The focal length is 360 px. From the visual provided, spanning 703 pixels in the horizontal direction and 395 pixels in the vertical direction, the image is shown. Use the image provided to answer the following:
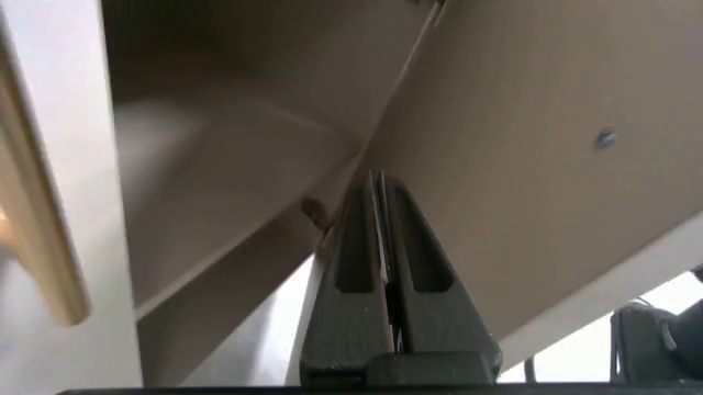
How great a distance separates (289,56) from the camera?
1.746 ft

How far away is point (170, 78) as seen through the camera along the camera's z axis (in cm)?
47.7

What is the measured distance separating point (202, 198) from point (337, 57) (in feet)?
0.886

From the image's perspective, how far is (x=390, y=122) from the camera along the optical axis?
18.82 inches

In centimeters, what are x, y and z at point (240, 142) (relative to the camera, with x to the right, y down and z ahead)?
(-13.8, -7.5, 44.5)

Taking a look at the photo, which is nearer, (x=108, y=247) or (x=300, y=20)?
(x=108, y=247)

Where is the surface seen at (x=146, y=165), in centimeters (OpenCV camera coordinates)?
(-20.8, -3.8, 36.2)

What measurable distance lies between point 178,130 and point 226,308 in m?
0.312

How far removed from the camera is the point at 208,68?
0.529m

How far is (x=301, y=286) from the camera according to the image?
82.5 centimetres

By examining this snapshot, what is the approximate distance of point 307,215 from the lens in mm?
668

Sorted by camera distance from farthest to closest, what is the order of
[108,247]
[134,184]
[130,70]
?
1. [130,70]
2. [134,184]
3. [108,247]

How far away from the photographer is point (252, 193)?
399 millimetres

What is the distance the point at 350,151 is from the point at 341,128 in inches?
1.77

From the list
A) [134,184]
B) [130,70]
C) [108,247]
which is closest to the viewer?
[108,247]

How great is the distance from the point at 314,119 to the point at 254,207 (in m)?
0.210

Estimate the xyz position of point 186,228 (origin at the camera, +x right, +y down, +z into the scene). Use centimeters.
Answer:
(-15.4, 2.4, 33.4)

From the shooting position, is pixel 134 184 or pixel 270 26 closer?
pixel 134 184

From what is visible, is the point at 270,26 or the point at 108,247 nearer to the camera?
the point at 108,247

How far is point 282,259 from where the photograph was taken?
696mm

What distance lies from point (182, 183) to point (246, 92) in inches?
8.36

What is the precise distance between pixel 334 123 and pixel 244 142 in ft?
0.505

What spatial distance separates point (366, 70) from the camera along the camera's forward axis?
1.582 ft
